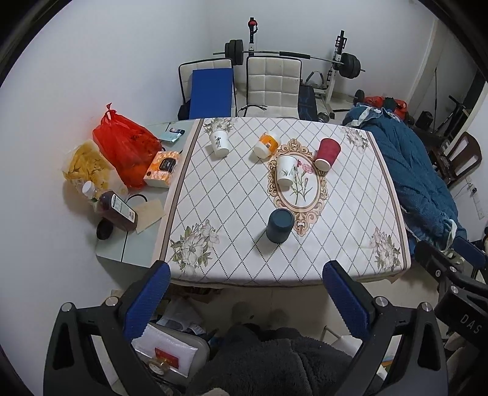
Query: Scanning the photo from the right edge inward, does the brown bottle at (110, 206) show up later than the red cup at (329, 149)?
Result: yes
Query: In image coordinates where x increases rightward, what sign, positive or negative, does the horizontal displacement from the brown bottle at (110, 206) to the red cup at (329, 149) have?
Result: positive
